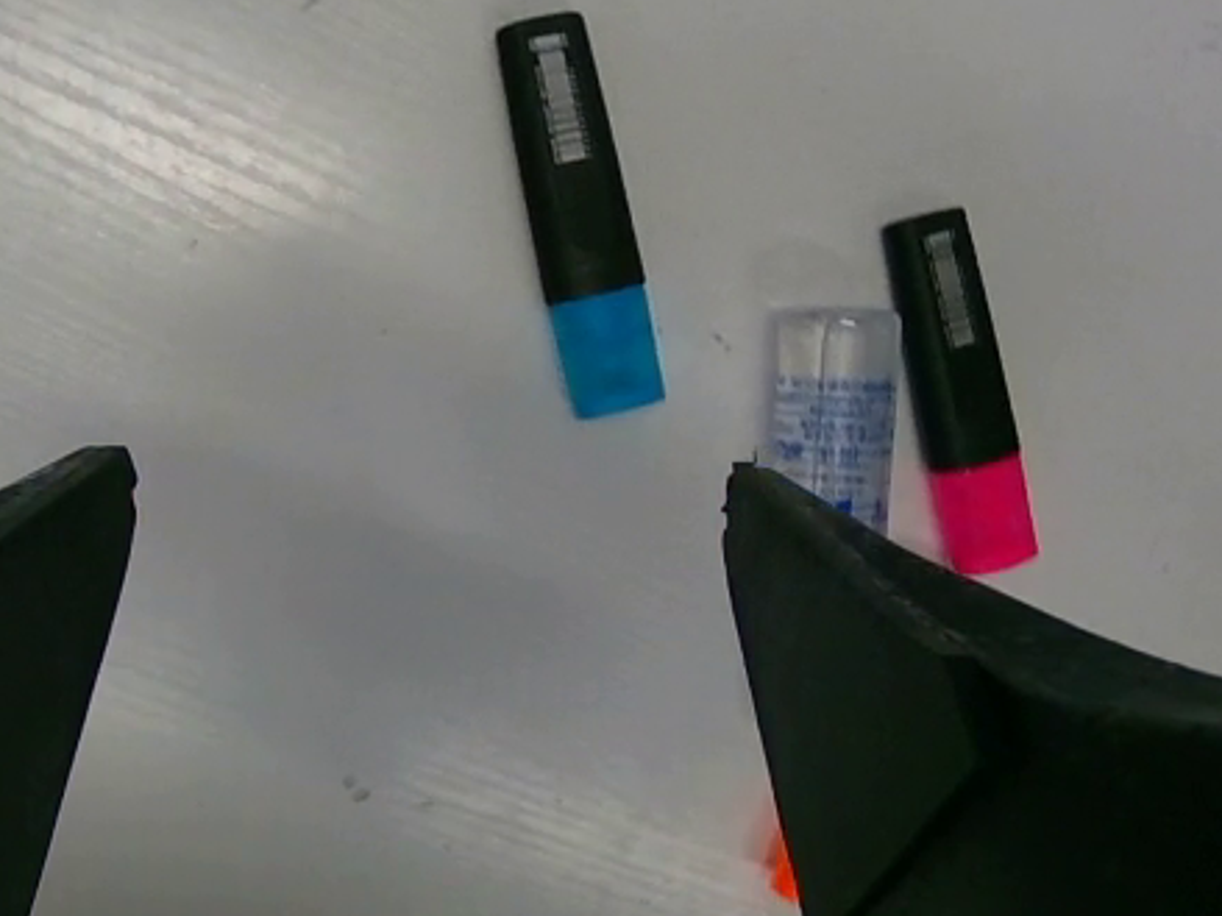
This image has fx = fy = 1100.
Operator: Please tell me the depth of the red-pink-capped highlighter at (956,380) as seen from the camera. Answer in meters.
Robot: About 0.304 meters.
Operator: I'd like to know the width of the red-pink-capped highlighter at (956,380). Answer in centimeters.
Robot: About 2.7 centimeters.
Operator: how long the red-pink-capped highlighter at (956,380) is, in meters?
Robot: About 0.105 meters.
